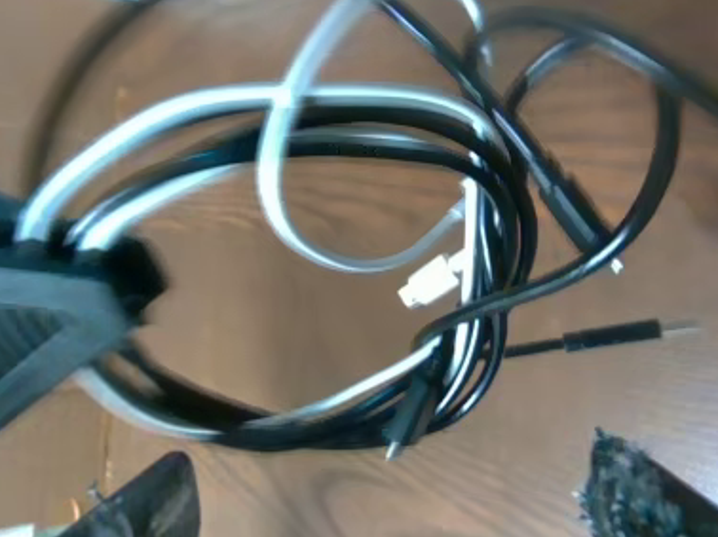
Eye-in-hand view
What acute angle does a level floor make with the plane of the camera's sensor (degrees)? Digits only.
53
